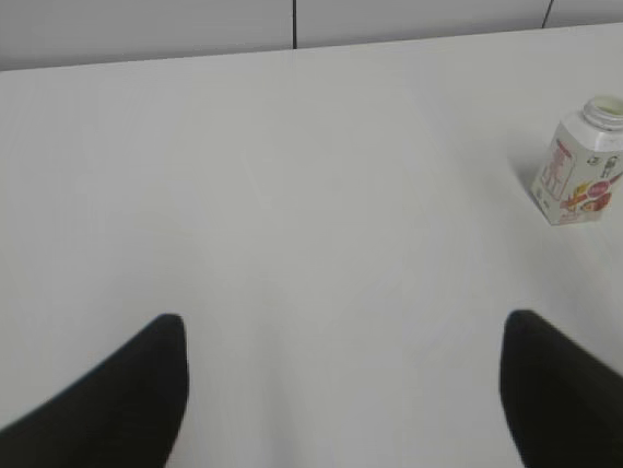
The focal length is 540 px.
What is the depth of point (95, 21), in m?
0.68
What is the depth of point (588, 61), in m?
0.74
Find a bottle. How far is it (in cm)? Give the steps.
Pixel: (587, 162)
Edge pixels: (556, 224), (615, 98)
Size in pixels = √((615 − 556)² + (224 − 98)²) = 139 px
True size ≈ 12.4 cm
Distance from the camera = focal length × true size / size in pixels = 540 × 12.4 / 139 = 48.2 cm
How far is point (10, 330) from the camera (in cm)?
42.2
